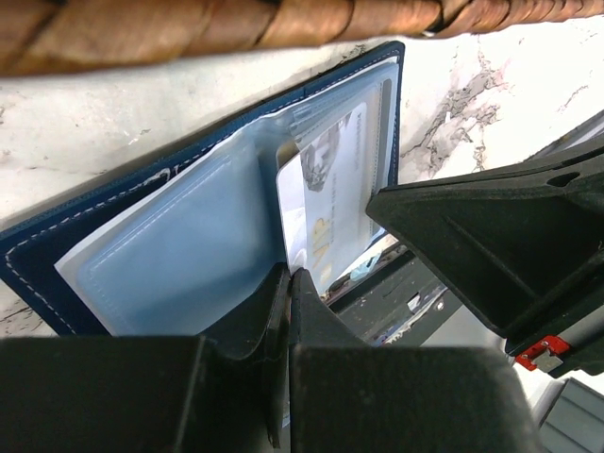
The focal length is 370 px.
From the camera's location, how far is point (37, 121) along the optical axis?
0.282 feet

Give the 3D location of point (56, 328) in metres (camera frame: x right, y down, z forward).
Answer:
(-0.070, 0.027, 0.102)

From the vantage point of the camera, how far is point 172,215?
10.8cm

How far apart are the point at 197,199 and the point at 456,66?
162mm

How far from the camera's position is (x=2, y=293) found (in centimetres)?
9.6

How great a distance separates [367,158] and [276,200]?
0.05 meters

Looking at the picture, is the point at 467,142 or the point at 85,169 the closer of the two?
the point at 85,169

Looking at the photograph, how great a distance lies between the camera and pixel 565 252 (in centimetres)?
13.0

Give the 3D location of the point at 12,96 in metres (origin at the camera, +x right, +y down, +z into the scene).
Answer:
(-0.065, -0.030, 0.081)

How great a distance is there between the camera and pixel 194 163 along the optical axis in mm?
110

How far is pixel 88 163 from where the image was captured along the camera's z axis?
0.319 feet

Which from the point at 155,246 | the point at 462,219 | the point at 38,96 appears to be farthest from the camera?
the point at 462,219

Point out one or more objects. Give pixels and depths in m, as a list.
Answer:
- navy card holder (57, 248): 0.093 m

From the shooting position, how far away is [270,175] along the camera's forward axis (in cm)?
12.6

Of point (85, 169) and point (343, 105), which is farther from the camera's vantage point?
point (343, 105)

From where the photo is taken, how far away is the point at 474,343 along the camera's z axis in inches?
20.40

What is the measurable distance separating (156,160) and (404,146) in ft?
0.44

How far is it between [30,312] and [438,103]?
202 mm
